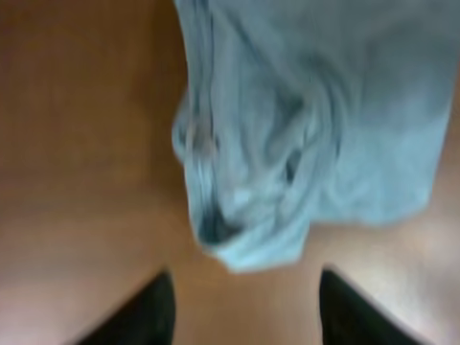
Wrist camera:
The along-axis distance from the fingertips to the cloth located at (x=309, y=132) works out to 11 centimeters.
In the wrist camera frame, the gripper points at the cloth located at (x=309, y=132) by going up.
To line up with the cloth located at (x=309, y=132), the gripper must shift right.
